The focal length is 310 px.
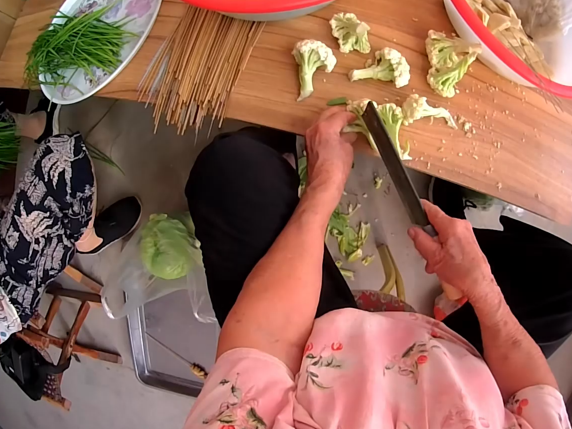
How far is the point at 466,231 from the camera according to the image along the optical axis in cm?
30.1

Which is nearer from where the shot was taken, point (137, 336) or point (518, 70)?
point (518, 70)

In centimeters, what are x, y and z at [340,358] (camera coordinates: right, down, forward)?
(4.8, 13.5, 26.3)

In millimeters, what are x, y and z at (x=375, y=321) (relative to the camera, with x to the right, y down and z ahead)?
(95, 116, 310)

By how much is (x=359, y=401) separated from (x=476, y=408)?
10.9 cm

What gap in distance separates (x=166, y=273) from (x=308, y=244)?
18.38 inches

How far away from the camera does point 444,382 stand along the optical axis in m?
0.223

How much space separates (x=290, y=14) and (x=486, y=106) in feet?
1.186

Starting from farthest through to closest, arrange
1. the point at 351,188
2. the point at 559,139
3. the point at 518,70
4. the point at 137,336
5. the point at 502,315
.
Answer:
the point at 137,336, the point at 351,188, the point at 559,139, the point at 518,70, the point at 502,315

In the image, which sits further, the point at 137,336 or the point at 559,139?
the point at 137,336

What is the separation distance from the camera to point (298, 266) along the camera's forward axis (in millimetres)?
316

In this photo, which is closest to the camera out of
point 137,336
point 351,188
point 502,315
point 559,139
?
point 502,315

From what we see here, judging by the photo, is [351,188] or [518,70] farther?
[351,188]

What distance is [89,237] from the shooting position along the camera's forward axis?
700 millimetres

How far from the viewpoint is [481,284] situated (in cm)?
27.4

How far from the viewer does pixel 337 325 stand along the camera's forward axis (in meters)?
0.296

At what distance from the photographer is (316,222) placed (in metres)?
0.347

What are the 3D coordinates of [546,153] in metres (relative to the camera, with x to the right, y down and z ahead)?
(0.472, -0.116, 0.406)

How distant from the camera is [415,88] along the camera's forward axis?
0.427 meters

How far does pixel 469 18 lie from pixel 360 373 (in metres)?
0.455

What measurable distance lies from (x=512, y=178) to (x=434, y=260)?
267 millimetres

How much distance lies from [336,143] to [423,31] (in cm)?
28.3

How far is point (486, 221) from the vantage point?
0.723 meters
